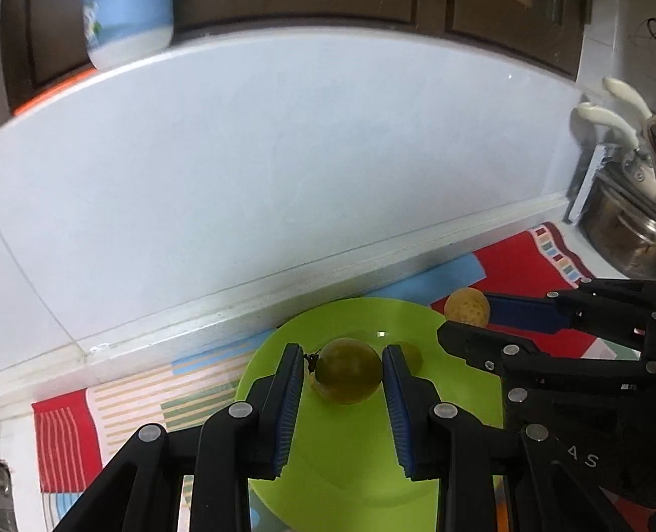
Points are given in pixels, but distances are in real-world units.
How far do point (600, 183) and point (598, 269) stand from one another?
0.14 meters

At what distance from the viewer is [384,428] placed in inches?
8.27

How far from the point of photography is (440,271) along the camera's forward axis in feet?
1.06

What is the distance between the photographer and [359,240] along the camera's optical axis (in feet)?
0.91

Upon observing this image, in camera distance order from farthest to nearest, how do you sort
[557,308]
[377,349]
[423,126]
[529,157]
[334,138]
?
[529,157] > [377,349] > [423,126] > [334,138] > [557,308]

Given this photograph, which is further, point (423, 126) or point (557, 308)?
point (423, 126)

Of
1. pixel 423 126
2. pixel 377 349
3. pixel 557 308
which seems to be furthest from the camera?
pixel 377 349

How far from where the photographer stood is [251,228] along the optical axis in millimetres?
221

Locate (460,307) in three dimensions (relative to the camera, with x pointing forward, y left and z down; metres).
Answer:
(0.146, -0.067, 0.021)

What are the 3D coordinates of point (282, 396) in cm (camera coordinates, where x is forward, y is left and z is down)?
(8.8, 1.4, 4.0)

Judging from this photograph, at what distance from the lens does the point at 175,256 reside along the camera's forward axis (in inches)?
8.08

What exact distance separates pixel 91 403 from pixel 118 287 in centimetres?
12.5

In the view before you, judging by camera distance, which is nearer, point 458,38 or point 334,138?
point 334,138

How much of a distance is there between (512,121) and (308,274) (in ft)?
0.88

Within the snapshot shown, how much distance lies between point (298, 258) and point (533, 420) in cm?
21.5

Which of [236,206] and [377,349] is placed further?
[377,349]

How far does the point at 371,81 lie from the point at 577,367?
0.664 feet

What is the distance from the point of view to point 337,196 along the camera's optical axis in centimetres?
23.7

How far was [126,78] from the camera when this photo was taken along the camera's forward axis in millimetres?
119

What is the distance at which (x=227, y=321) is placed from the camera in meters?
0.25

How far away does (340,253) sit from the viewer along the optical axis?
0.28 m

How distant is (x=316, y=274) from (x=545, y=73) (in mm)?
351

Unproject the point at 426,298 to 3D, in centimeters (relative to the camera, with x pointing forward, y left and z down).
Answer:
(30.5, -10.2, 3.3)
